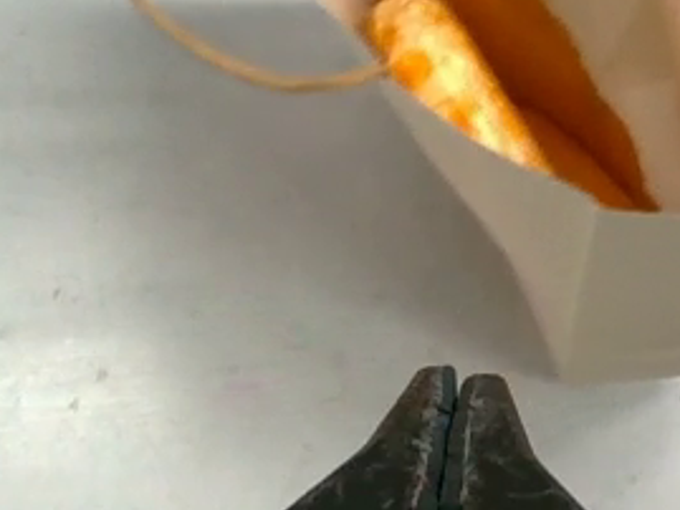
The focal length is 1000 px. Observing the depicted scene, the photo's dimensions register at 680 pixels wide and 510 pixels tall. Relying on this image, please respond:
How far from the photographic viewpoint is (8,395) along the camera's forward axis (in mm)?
490

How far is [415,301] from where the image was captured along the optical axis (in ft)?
1.92

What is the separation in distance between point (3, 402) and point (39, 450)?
28 millimetres

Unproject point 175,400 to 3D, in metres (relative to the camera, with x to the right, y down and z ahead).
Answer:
(-0.081, 0.074, 0.519)

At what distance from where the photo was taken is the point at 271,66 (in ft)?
1.94

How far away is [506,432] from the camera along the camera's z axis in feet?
0.37

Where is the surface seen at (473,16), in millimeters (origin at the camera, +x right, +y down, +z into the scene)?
(63, -111, 463)

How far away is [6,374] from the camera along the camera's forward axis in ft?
1.61

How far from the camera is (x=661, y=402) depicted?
0.64 meters

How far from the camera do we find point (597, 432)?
2.007ft

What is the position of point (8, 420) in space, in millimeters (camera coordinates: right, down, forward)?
(-151, 77, 487)

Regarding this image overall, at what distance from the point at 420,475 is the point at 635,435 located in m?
0.56

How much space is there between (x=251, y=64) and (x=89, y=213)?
0.13m

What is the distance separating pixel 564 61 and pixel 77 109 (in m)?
0.25

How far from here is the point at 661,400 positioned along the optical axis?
0.64 metres

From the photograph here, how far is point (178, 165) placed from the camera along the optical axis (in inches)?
21.75
